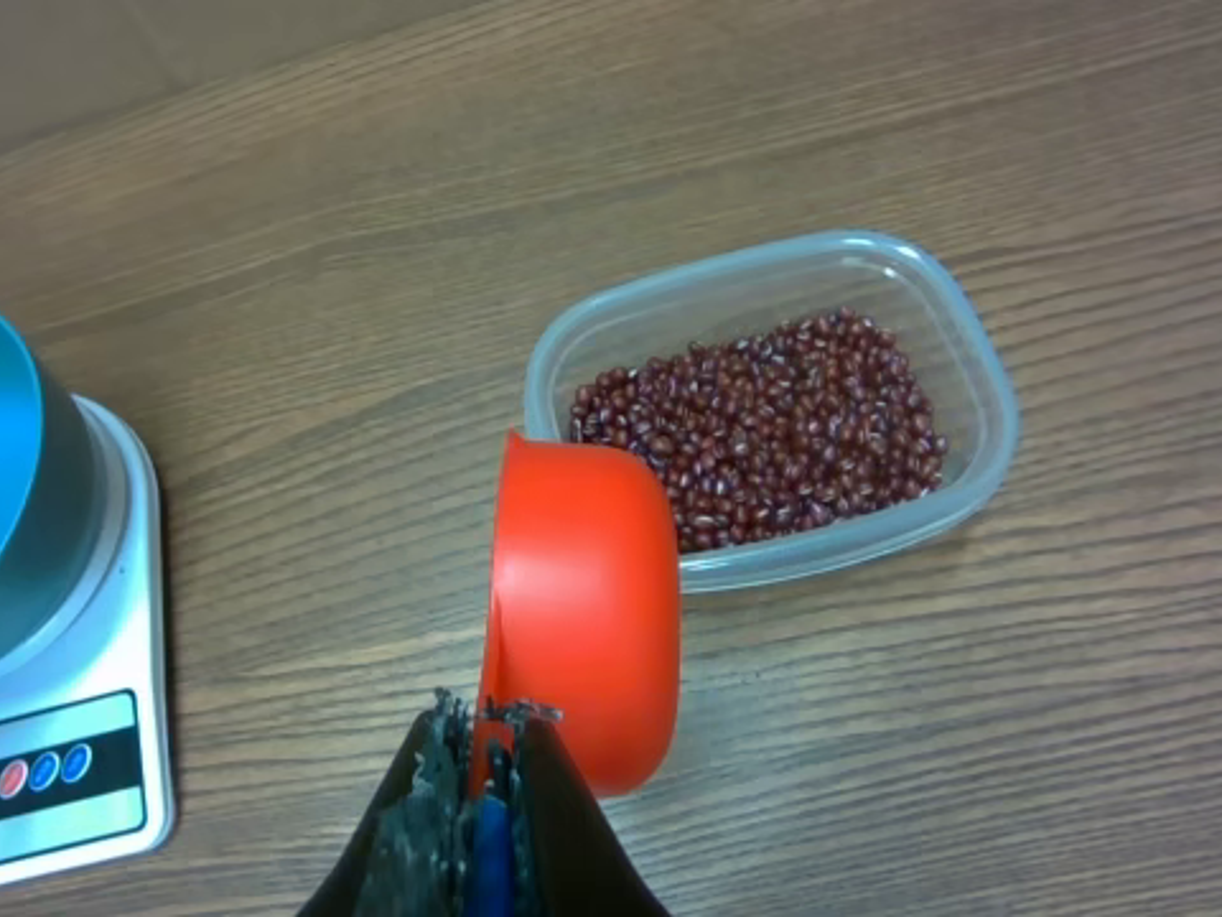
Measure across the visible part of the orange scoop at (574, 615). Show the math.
Physical size ≈ 2.8 cm
Opposite edges: (492, 608), (677, 625)
Size in pixels = √((677 − 492)² + (625 − 608)²) = 186 px
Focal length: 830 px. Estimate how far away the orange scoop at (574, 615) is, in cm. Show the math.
Distance from the camera = focal length × physical size ÷ size in pixels = 830 × 2.8 ÷ 186 = 12.5 cm
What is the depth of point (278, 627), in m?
0.361
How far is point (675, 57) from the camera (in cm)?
45.1
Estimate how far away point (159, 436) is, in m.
0.412
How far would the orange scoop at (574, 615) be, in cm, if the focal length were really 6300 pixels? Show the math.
Distance from the camera = focal length × physical size ÷ size in pixels = 6300 × 2.8 ÷ 186 = 94.8 cm
